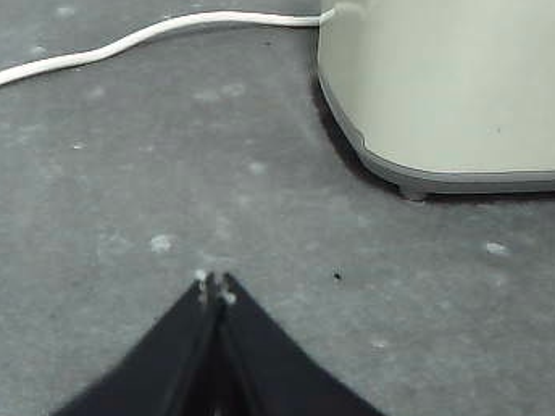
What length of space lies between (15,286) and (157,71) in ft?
0.676

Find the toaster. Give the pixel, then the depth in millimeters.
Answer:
[510,5], 288 millimeters

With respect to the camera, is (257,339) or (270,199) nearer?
(257,339)

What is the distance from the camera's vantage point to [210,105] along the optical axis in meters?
0.431

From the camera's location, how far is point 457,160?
0.333 m

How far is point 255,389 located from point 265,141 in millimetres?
314

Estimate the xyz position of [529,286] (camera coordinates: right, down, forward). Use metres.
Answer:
(0.103, 0.031, 0.315)

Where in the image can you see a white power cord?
(12,71)

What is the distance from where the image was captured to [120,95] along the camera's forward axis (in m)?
0.439

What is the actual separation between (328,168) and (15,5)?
32.3 cm

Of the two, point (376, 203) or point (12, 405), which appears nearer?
point (12, 405)

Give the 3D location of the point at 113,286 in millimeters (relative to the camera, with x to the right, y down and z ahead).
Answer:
(-68, 33, 305)

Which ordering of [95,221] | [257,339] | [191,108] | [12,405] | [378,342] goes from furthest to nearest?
[191,108]
[95,221]
[378,342]
[12,405]
[257,339]

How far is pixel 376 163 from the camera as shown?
0.350 meters

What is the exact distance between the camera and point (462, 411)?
263mm

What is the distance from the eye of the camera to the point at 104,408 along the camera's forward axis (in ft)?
0.282

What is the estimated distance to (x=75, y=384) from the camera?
0.868 ft

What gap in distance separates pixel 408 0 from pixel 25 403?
21.2cm

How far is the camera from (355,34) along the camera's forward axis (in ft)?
1.107
